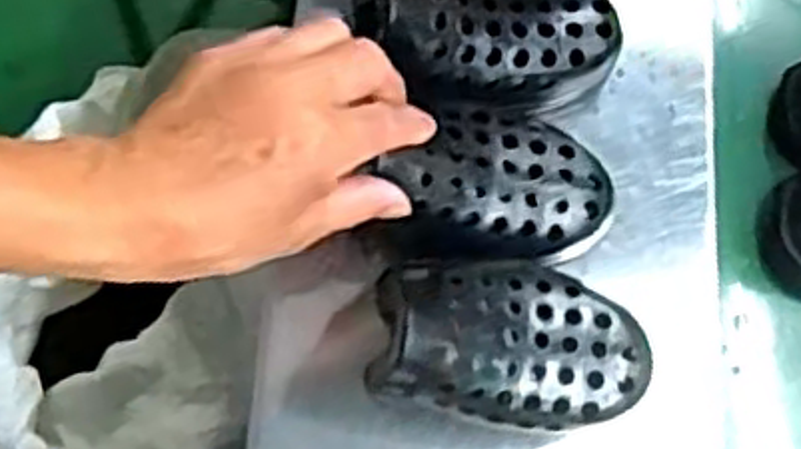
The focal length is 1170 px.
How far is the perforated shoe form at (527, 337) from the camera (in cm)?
51.8
